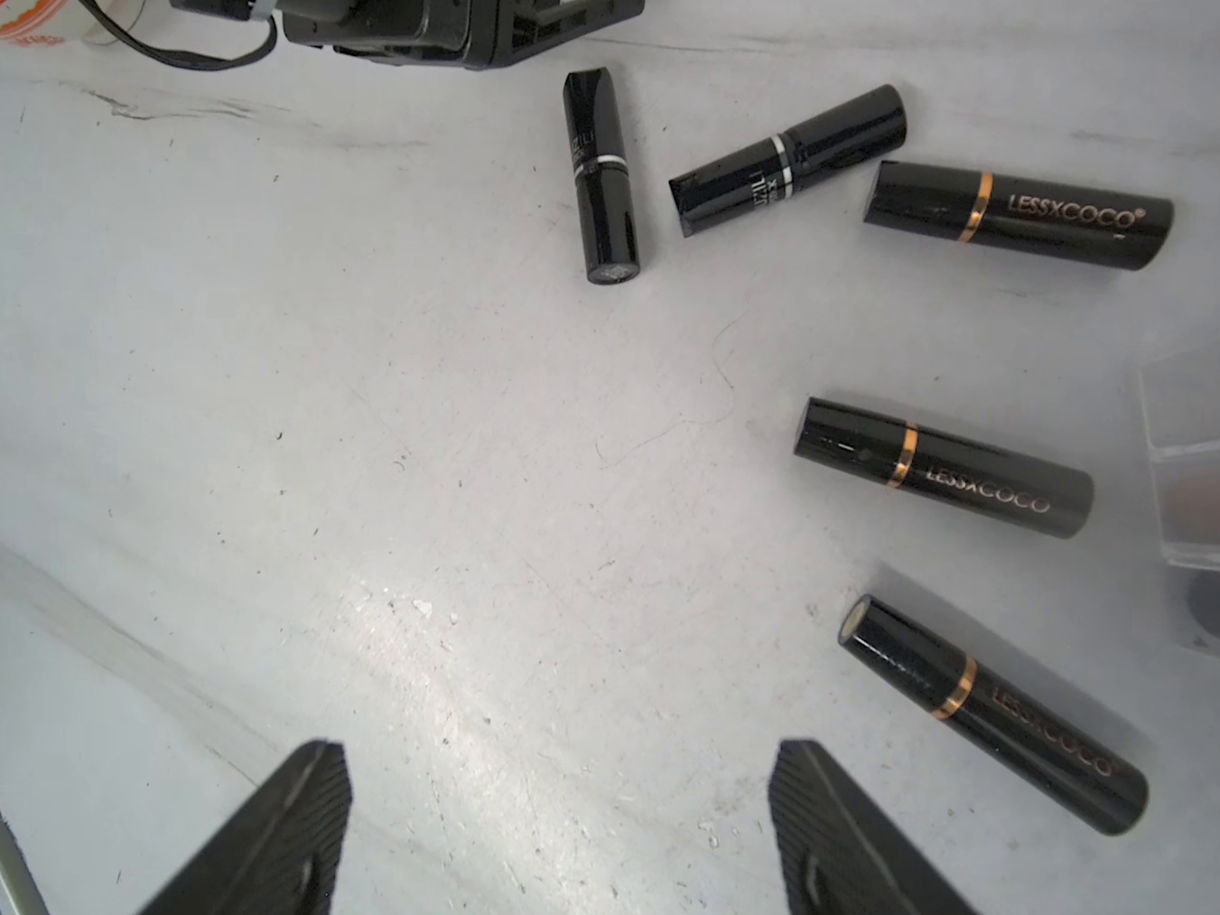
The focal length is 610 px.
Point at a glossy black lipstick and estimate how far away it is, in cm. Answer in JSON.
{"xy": [1019, 489], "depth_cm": 17.5}
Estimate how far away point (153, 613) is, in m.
0.280
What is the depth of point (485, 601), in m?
0.236
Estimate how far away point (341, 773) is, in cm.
9.1
